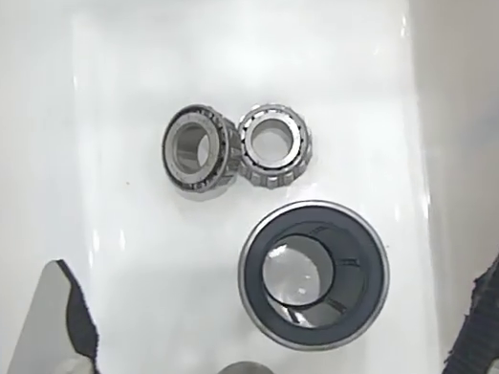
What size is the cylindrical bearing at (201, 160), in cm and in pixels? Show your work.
Physical span: about 3.8 cm
Edges: (201, 105), (201, 194)
Span in the image = 194 - 105 = 89 px
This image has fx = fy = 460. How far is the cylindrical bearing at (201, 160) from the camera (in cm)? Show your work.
Distance = focal length * physical span / span in the image = 460 * 3.8 / 89 = 19.6 cm
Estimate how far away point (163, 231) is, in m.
0.221
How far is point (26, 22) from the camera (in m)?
0.216
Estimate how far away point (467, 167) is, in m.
0.188
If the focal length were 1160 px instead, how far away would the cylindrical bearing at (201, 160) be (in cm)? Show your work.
Distance = focal length * physical span / span in the image = 1160 * 3.8 / 89 = 49.5 cm
